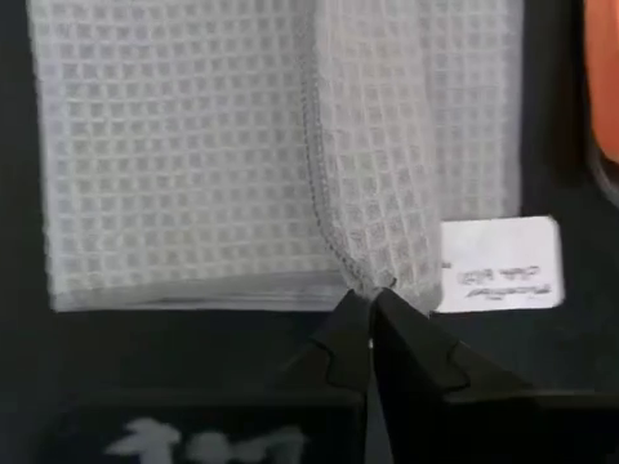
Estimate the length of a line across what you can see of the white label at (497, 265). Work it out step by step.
True size ≈ 3.7 cm
Opposite edges: (495, 219), (500, 309)
Size in the image = sqrt((500 - 495)^2 + (309 - 219)^2) = 90 px
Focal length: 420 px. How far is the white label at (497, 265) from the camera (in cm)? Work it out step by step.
Distance from the camera = focal length * true size / size in the image = 420 * 3.7 / 90 = 17.3 cm
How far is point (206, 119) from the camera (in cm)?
16.3
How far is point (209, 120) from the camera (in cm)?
16.3
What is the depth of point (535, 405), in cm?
3.6
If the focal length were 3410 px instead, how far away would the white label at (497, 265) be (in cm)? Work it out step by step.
Distance from the camera = focal length * true size / size in the image = 3410 * 3.7 / 90 = 140.2 cm
